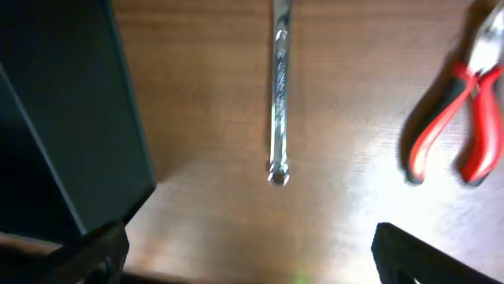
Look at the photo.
**Putting the wrench seen at [284, 35] into the spot the red pliers seen at [476, 75] currently occupies means moving it which way in the image, left or right?**
right

**From the viewpoint of someone standing in front of the camera but facing toward the lens, on which side, right or left, does the wrench seen at [284, 35] sit relative to the red pliers seen at [476, 75]?**
right

